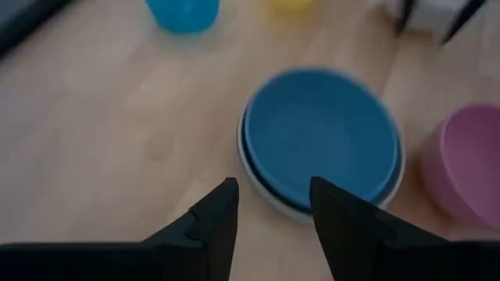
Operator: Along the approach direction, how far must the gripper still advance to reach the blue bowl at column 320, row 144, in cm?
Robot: Roughly 18.7 centimetres.
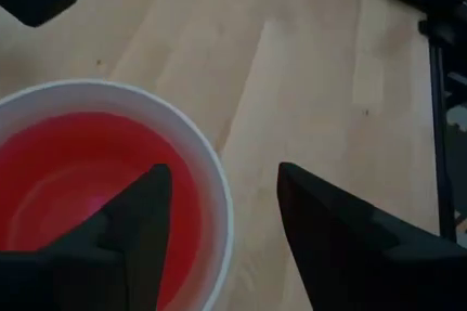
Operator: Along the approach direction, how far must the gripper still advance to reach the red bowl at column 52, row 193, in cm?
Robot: Roughly 9.6 centimetres.
